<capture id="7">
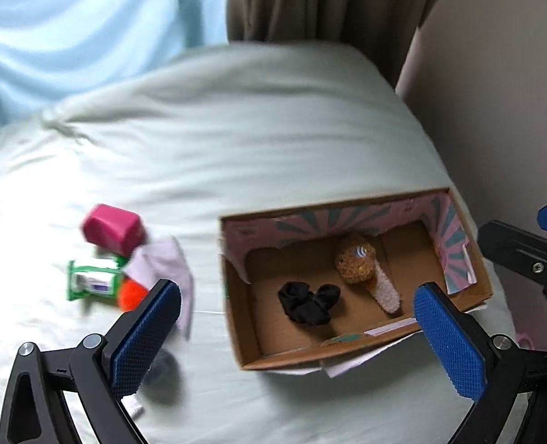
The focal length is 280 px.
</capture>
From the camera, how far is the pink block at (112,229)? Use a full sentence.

The distance from the camera to the pink block at (112,229) is 35.3 centimeters.

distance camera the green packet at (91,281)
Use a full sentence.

Looking through the camera, the green packet at (91,281) is about 33.6 centimeters away.

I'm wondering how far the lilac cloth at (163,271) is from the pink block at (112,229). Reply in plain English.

Straight-line distance, the pink block at (112,229) to the lilac cloth at (163,271): 10.2 centimeters.

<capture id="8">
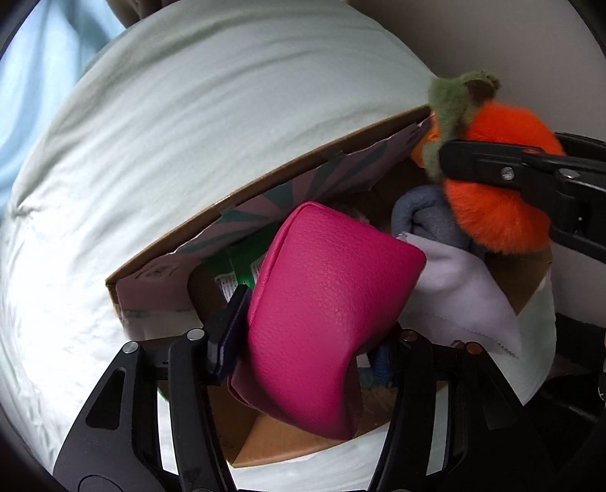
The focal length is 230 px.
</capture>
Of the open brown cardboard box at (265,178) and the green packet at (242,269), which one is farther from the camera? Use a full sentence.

In terms of distance to the camera, between the green packet at (242,269) and the open brown cardboard box at (265,178) the larger belongs to the green packet.

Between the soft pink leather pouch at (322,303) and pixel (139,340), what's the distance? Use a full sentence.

Going straight from the soft pink leather pouch at (322,303) to pixel (139,340) covers 12.9 centimeters.

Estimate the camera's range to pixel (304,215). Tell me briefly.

The camera is separated from pixel (304,215) by 9.2 centimeters.

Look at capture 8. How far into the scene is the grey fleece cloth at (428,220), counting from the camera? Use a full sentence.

The grey fleece cloth at (428,220) appears at a camera distance of 13.6 centimeters.

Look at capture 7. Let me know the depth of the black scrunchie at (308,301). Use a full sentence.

Along the camera's viewing axis, the black scrunchie at (308,301) is 32.8 centimeters out.

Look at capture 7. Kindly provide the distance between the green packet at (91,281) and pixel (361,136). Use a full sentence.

The vector from the green packet at (91,281) to pixel (361,136) has a length of 50.9 centimeters.

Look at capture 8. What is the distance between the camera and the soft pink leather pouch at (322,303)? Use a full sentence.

Looking through the camera, the soft pink leather pouch at (322,303) is about 7.5 centimeters away.

